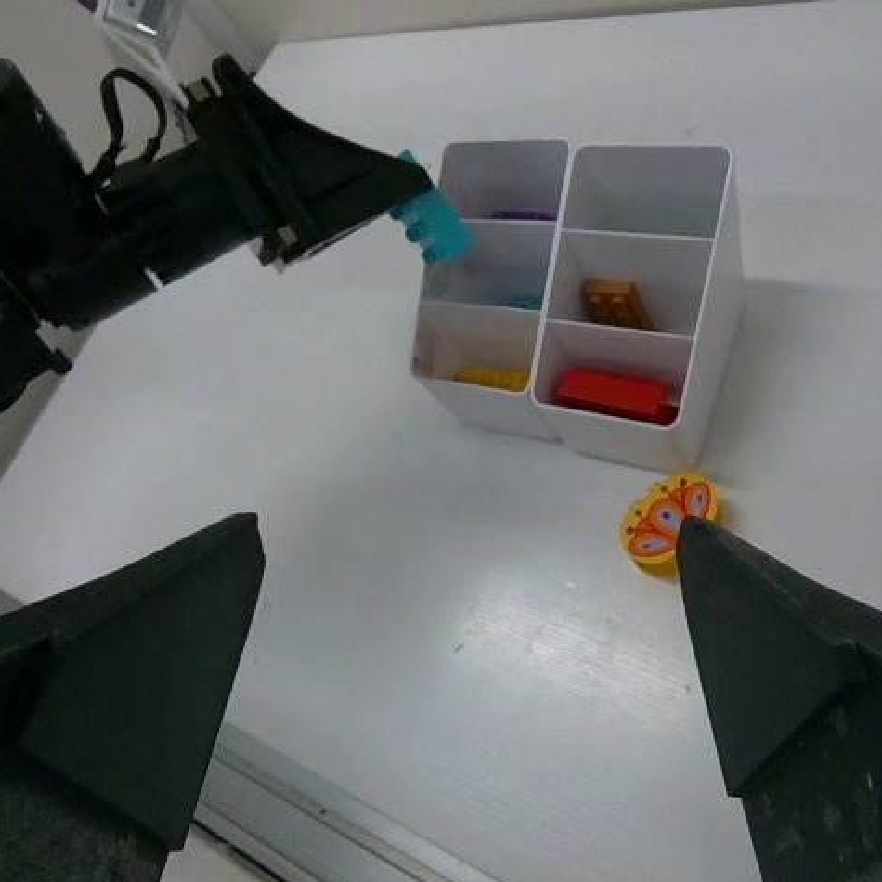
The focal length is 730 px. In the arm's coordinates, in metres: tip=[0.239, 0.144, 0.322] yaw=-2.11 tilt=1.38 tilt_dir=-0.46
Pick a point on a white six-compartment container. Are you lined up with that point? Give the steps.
White six-compartment container: at (647, 212)
Going straight down, the gripper lands at: (704, 721)
Offset right in the picture: about 0.015 m (measured in the arm's xy plane; from this camera angle, the point appears left of the landing spot)
Offset up in the picture: about 0.296 m
Picture right, in the arm's axes = (cos(yaw), sin(yaw)) = (cos(-2.11), sin(-2.11)) = (-0.513, -0.858)
Picture up, in the arm's axes = (-sin(yaw), cos(yaw)) = (0.858, -0.513)
Move = offset right * picture right + offset up * picture up = 0.015 * (-0.513, -0.858) + 0.296 * (0.858, -0.513) = (0.246, -0.165) m
New position = tip + move = (0.239, 0.144) + (0.246, -0.165) = (0.485, -0.021) m
Distance to move = sqrt(0.246^2 + (-0.165)^2) = 0.296 m
Lined up (within 0.02 m)? 0.296 >= 0.02, so no
